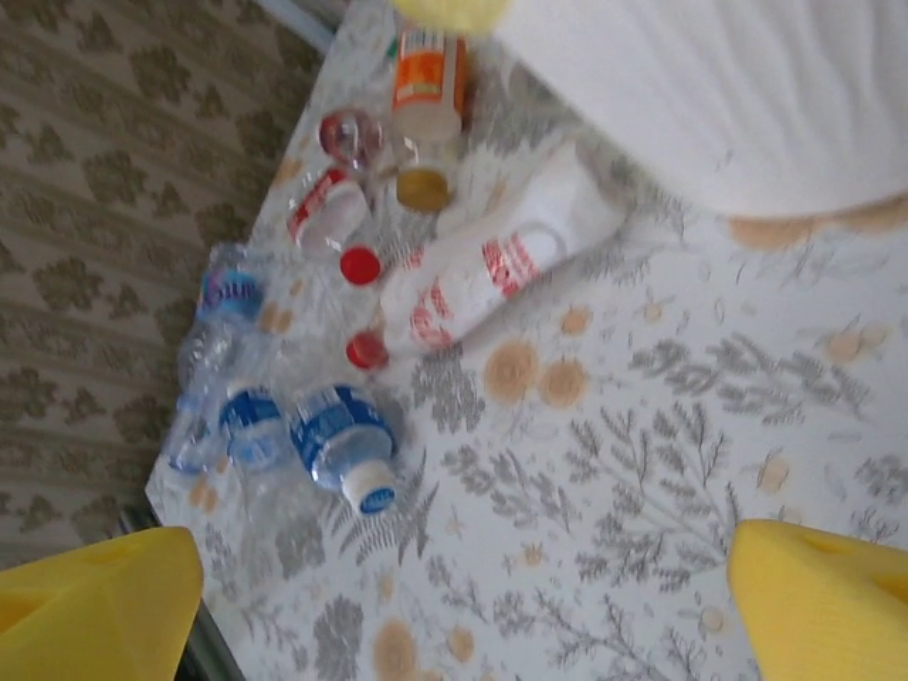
What forward distance along the gripper's axis separates the fingertips from the white bottle at (x=436, y=297) in m? Roughly is fine. -> 0.27 m
Do you know how far the fingertips are from the red cap at (x=361, y=266) in m? Roughly is fine. -> 0.39 m
Test item: indicate whether the white bottle at (x=436, y=297) is located left or right of the gripper. -> left
